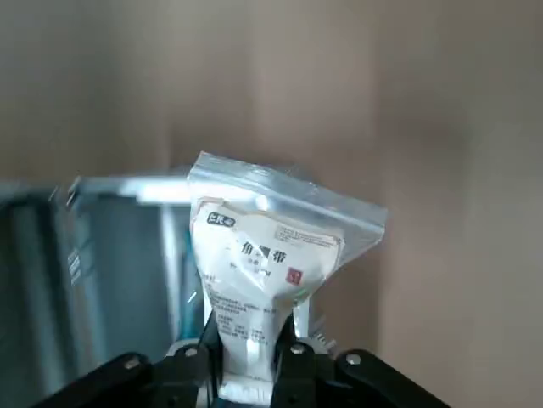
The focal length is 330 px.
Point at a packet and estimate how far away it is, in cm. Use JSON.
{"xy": [272, 233], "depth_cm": 10.7}
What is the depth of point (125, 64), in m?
0.336
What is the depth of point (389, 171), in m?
0.291
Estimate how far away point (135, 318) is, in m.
0.311
